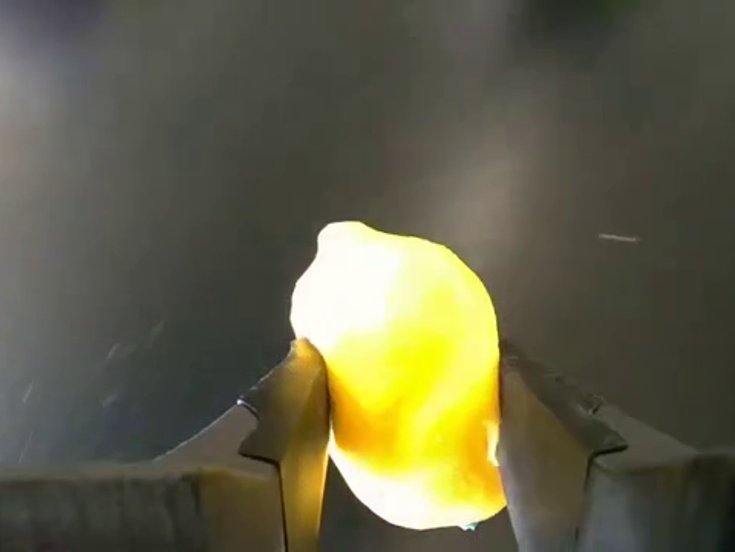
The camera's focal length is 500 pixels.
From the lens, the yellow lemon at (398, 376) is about 8.2 centimetres away.
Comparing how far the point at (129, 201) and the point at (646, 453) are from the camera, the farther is the point at (129, 201).
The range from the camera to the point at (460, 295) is 8.9 centimetres.
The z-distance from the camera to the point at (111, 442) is 16.5 centimetres.
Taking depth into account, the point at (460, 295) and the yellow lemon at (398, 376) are 1.9 centimetres apart.
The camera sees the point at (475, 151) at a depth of 19.0 centimetres.
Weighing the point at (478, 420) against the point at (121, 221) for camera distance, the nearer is the point at (478, 420).
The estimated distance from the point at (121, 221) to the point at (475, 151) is 13.5 centimetres.
